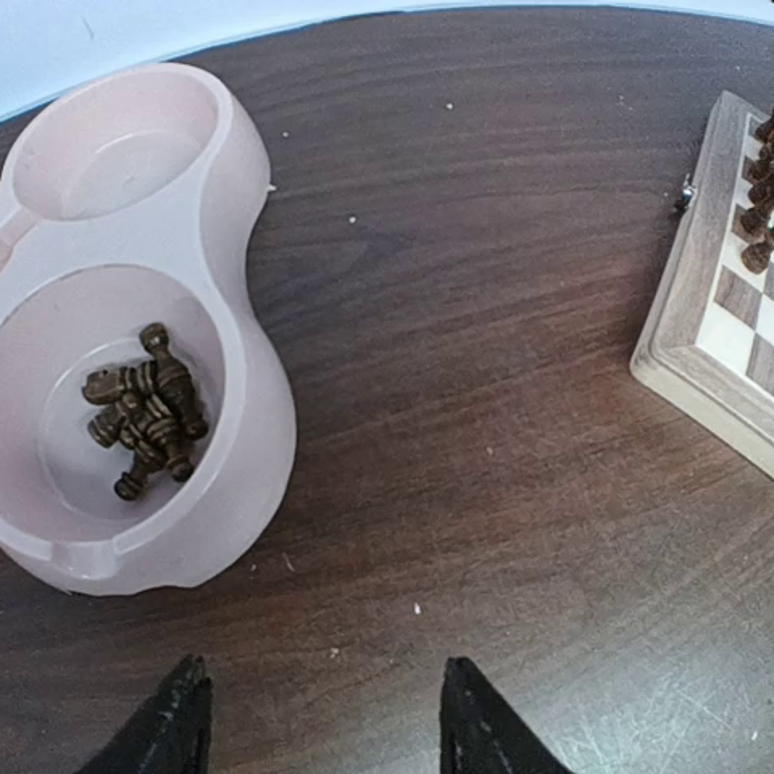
Q1. How far is the board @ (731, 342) displaced sideways from the gripper fingers? Round it. Reply in plain English.
A1. Probably 21 cm right.

Q2. Is the pink double bowl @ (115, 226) still farther away than 7 cm along the line the tool tip is pointing?
A2. yes

Q3. Tell me the horizontal and vertical moves to align the end effector with the pink double bowl. Round it. Reply in plain English.
A3. 10 cm left and 7 cm up in the tool frame.

